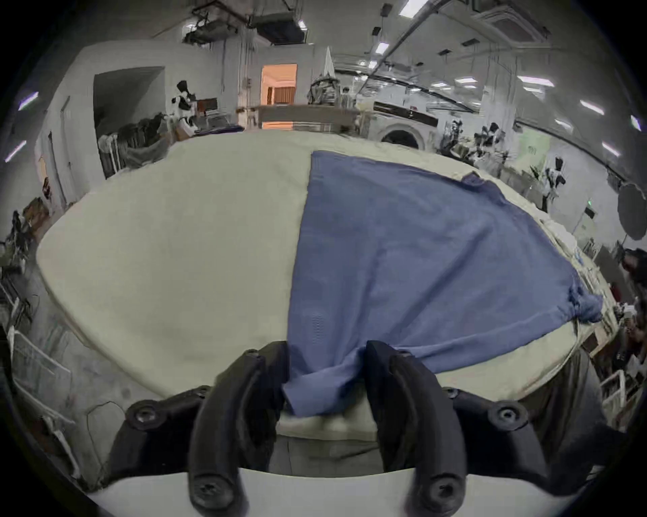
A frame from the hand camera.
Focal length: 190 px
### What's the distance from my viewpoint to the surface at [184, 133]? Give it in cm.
248.0 cm

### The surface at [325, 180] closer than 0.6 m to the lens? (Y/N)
Y

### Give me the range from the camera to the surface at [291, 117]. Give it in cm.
113.9 cm

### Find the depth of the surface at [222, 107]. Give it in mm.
3989 mm

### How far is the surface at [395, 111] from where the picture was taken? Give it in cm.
115.2 cm

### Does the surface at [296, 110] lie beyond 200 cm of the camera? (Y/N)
N

